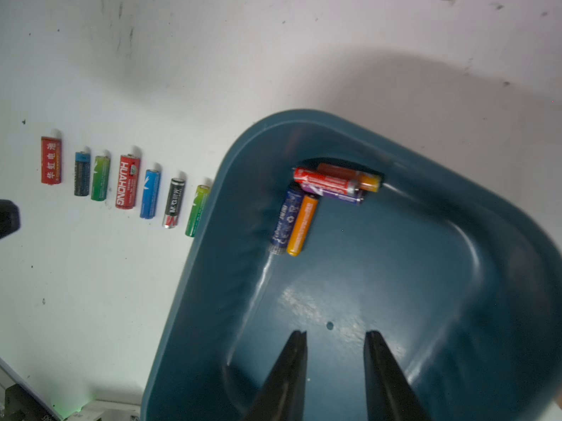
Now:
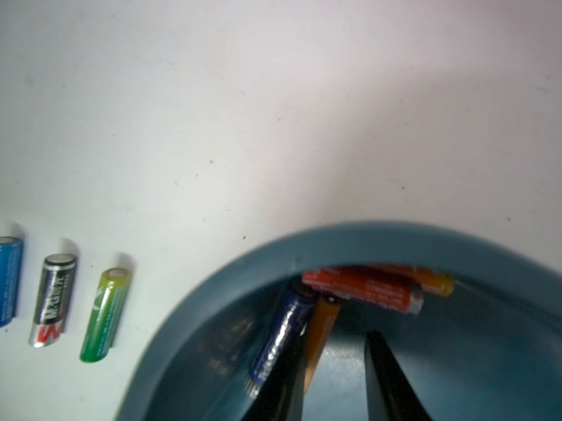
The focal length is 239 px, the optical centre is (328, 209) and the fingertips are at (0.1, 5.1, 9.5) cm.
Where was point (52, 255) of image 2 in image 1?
[174, 178]
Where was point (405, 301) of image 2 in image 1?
[345, 186]
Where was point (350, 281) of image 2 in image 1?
[318, 176]
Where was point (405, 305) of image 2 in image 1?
[346, 188]
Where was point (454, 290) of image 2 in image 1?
[379, 186]
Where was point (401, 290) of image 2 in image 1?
[344, 180]
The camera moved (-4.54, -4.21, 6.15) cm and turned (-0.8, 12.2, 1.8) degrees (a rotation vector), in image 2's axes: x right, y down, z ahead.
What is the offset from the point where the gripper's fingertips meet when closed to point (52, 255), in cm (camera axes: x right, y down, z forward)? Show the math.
Same point in image 1: (174, 178)
Lens distortion: small, but non-square pixels can throw off triangulation
Estimated depth ~ 10.9 cm
Right of the camera = (x - centre x) * depth / focal length = (52 - 328) * 10.9 / 239 = -12.6 cm
Down from the camera = (y - centre y) * depth / focal length = (255 - 209) * 10.9 / 239 = 2.1 cm
From the fingertips = (right, down, depth) - fingertips = (-12.6, 2.1, 10.9) - (0.1, 5.1, 9.5) = (-12.7, -3.0, 1.4) cm
Between the fingers? no
